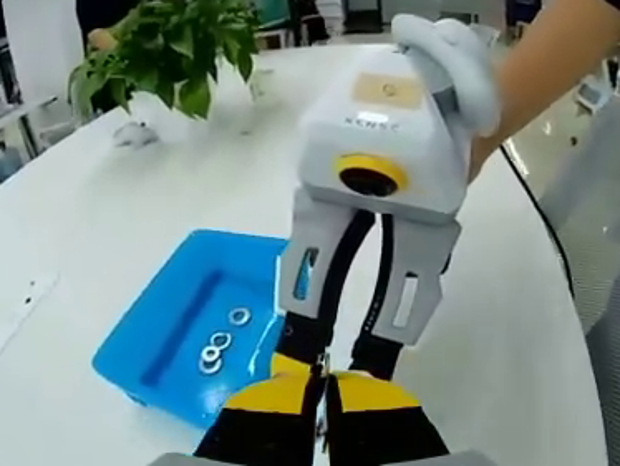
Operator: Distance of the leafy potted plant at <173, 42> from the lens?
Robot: 0.469 m
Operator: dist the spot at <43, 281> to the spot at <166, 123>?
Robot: 0.537 m
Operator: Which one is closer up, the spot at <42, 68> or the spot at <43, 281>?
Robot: the spot at <43, 281>
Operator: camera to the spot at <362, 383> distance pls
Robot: 0.106 m
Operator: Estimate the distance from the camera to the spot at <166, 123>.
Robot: 0.781 m
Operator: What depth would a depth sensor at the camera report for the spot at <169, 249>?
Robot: 0.392 m
